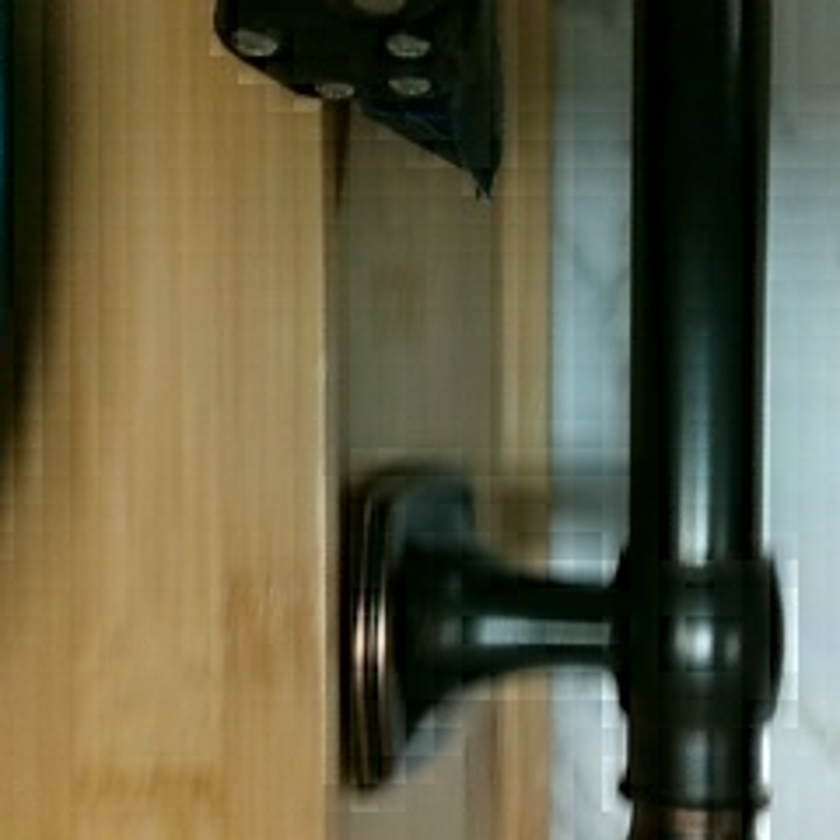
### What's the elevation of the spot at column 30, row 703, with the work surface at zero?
~0.129 m

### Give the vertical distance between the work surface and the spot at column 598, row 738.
~0.000 m

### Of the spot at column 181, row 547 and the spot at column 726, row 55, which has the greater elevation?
the spot at column 181, row 547

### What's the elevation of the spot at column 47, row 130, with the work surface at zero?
~0.130 m

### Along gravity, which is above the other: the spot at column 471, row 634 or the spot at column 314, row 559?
the spot at column 314, row 559

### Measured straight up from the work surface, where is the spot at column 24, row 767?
~0.129 m

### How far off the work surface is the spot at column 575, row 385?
~0.000 m

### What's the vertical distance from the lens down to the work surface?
~0.256 m

